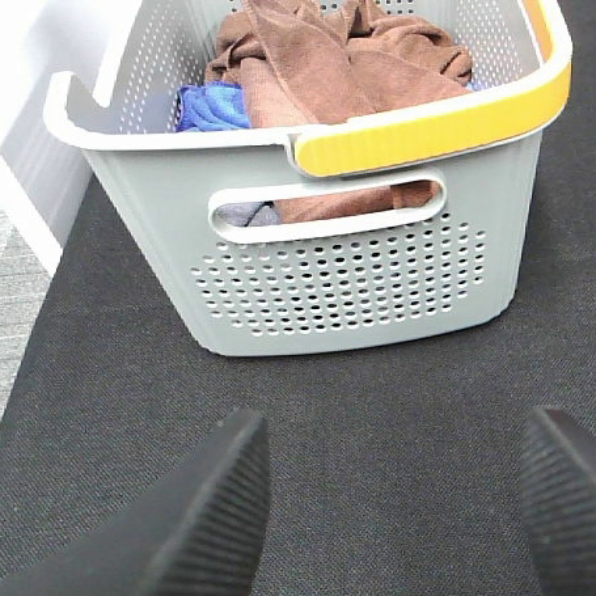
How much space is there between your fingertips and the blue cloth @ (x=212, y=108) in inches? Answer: Around 17.3 inches, I'd say.
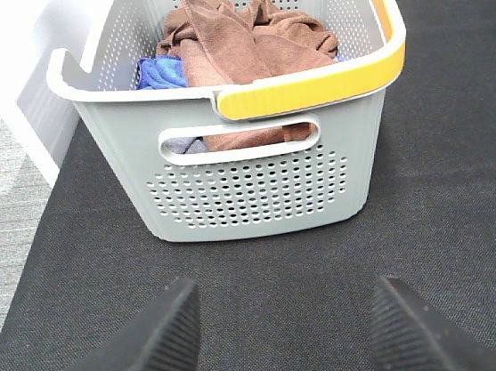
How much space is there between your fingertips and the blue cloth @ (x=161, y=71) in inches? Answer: Around 17.3 inches, I'd say.
